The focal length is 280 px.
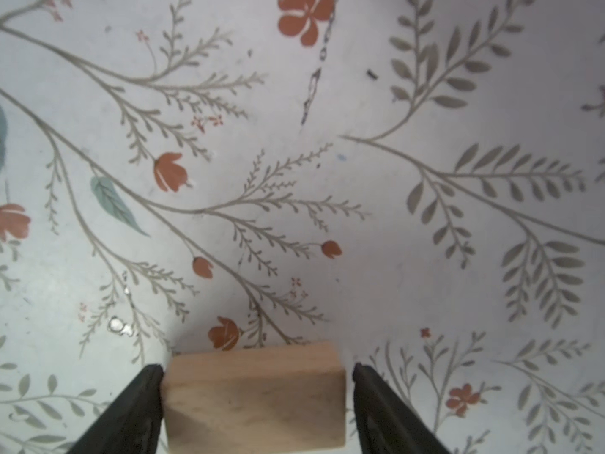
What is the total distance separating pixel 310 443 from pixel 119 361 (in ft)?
0.23

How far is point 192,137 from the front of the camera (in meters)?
0.08

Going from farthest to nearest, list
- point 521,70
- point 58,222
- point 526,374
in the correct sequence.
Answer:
1. point 526,374
2. point 521,70
3. point 58,222

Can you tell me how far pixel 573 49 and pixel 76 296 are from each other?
0.585ft

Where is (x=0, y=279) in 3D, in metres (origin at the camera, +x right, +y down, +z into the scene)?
(-0.100, 0.016, 0.080)

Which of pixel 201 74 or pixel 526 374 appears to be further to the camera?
pixel 526 374

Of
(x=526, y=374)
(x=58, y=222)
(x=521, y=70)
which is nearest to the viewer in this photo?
(x=58, y=222)

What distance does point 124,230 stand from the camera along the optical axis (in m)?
0.09

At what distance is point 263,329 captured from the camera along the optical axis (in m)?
0.10

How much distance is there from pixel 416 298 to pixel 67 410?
13.4 centimetres

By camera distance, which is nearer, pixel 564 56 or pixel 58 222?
pixel 58 222

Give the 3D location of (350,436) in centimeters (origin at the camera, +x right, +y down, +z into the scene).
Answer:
(1.8, 7.7, 11.8)

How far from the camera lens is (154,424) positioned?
3.26 inches

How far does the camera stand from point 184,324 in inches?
3.76

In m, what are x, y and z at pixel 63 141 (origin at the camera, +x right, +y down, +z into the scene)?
(-0.073, -0.025, 0.076)

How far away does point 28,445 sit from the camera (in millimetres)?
93

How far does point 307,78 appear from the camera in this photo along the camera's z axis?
0.288 feet

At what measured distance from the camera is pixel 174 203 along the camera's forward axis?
8.7 centimetres

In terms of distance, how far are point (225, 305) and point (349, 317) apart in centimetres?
4.5

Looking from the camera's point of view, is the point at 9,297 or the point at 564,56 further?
the point at 564,56

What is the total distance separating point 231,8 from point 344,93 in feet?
0.14

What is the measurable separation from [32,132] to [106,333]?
0.07 m

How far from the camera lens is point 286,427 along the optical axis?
93 mm
